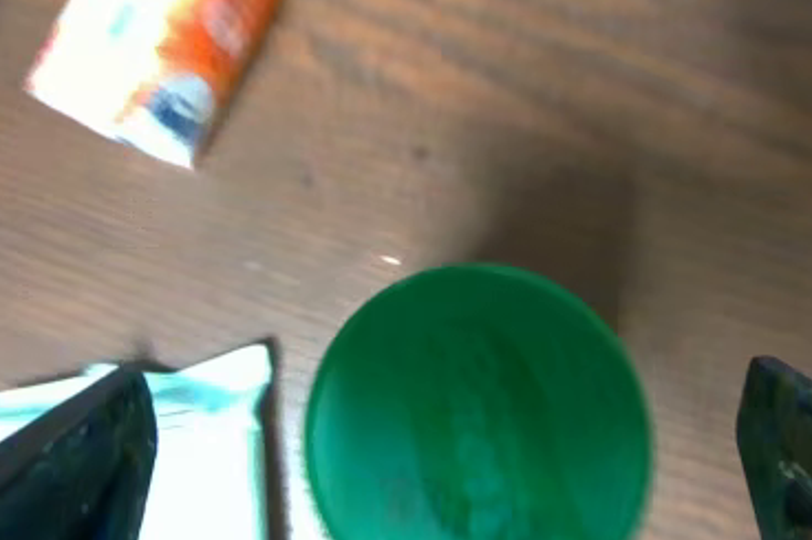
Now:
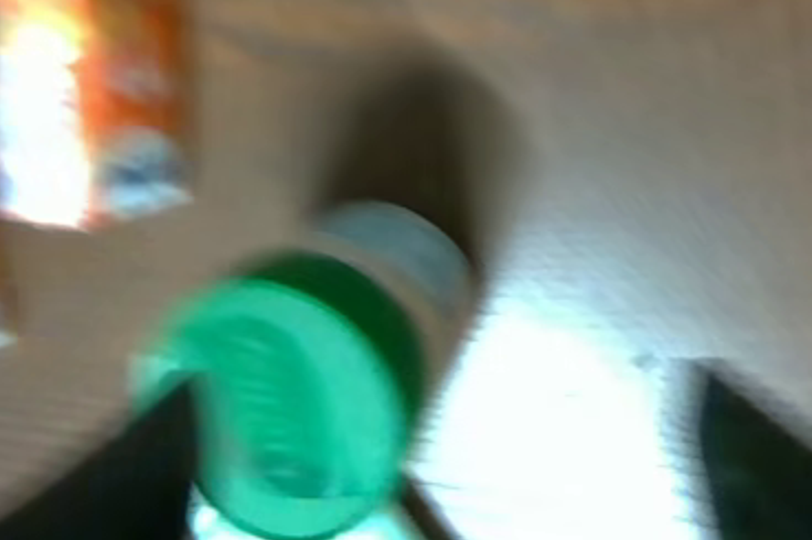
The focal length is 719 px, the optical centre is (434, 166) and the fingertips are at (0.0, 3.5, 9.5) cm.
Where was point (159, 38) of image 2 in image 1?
[259, 15]
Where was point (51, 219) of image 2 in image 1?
[70, 111]
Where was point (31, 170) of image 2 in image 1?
[85, 54]
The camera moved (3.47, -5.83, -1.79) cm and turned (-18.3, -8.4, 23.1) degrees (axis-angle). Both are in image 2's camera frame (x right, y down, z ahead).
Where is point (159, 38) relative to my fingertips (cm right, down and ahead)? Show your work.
Match in image 1: (259, 15)
Lens distortion: small
With the camera's turn undone = (259, 15) rotated by (18.3, 8.4, -23.1) degrees = (256, -165)
Disparity in y = -165 - 38 = -203 px
Pixels from centre = -165 - 166 = -331 px
Depth = (focal length * move down - pixels from centre * move ahead) / disparity = (719 * (-5.83) - (-331) * (-1.79)) / (-203) = (-4191.77 - 592.49) / (-203) = -4784.26 / (-203) = 23.6 cm
Right of the camera = (x - centre x) * depth / focal length = (159 - 434) * 23.6 / 719 = -9.0 cm
Down from the camera = (y - centre y) * depth / focal length = (38 - 166) * 23.6 / 719 = -4.2 cm
Offset = (right, down, depth) - fingertips = (-9.0, -4.2, 23.6) - (0.0, 3.5, 9.5) = (-9.0, -7.7, 14.1) cm
If I closed now, would that point be between the fingertips? no
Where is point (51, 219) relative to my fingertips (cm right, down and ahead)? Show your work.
Match in image 1: (70, 111)
Lens distortion: small
With the camera's turn undone = (70, 111) rotated by (18.3, 8.4, -23.1) degrees = (142, 13)
Disparity in y = 13 - 219 = -206 px
Pixels from centre = 13 - 166 = -153 px
Depth = (focal length * move down - pixels from centre * move ahead) / disparity = (719 * (-5.83) - (-153) * (-1.79)) / (-206) = (-4191.77 - 273.87) / (-206) = -4465.64 / (-206) = 21.7 cm
Right of the camera = (x - centre x) * depth / focal length = (51 - 434) * 21.7 / 719 = -11.6 cm
Down from the camera = (y - centre y) * depth / focal length = (219 - 166) * 21.7 / 719 = 1.6 cm
Offset = (right, down, depth) - fingertips = (-11.6, 1.6, 21.7) - (0.0, 3.5, 9.5) = (-11.6, -1.9, 12.2) cm
If I closed now, would that point be between the fingertips? no
